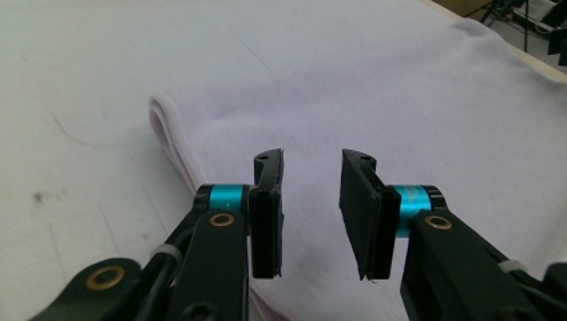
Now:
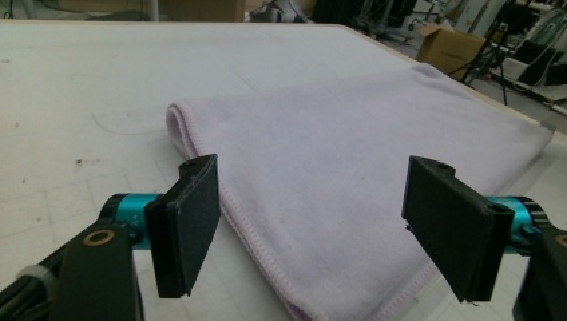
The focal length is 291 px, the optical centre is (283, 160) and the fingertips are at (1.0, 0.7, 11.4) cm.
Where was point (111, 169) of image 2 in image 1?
[84, 205]
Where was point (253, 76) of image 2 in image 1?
[261, 44]
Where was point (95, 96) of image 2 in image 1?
[58, 87]
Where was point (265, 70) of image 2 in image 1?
[275, 34]
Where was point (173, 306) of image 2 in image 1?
out of view
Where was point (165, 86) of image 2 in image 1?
[151, 64]
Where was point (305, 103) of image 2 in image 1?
[327, 83]
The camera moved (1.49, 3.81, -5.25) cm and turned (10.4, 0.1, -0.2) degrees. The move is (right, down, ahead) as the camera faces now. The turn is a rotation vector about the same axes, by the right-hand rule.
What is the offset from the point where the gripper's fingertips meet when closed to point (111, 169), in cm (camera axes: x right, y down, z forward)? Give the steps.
In image 1: (84, 205)
Lens distortion: small
With the camera's turn undone = (84, 205) rotated by (-10.4, -0.1, 0.2) degrees = (74, 261)
Parallax in y = 261 - 169 = 92 px
Pixels from centre = 261 - 160 = 101 px
Depth = (focal length * move down - pixels from centre * move ahead) / parallax = (291 * 3.81 - 101 * (-5.25)) / 92 = (1108.71 - (-530.25)) / 92 = 1638.96 / 92 = 17.8 cm
Right of the camera = (x - centre x) * depth / focal length = (111 - 283) * 17.8 / 291 = -10.5 cm
Down from the camera = (y - centre y) * depth / focal length = (169 - 160) * 17.8 / 291 = 0.6 cm
Offset = (right, down, depth) - fingertips = (-10.5, 0.6, 17.8) - (1.0, 0.7, 11.4) = (-11.5, -0.1, 6.4) cm
Between the fingers? no
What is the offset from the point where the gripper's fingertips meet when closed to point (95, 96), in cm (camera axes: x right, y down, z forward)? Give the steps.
In image 1: (58, 87)
Lens distortion: small
With the camera's turn undone = (58, 87) rotated by (-10.4, -0.1, 0.2) degrees = (64, 140)
Parallax in y = 140 - 96 = 44 px
Pixels from centre = 140 - 160 = -20 px
Depth = (focal length * move down - pixels from centre * move ahead) / parallax = (291 * 3.81 - (-20) * (-5.25)) / 44 = (1108.71 - 105) / 44 = 1003.71 / 44 = 22.8 cm
Right of the camera = (x - centre x) * depth / focal length = (95 - 283) * 22.8 / 291 = -14.7 cm
Down from the camera = (y - centre y) * depth / focal length = (96 - 160) * 22.8 / 291 = -5.0 cm
Offset = (right, down, depth) - fingertips = (-14.7, -5.0, 22.8) - (1.0, 0.7, 11.4) = (-15.7, -5.7, 11.4) cm
Between the fingers? no
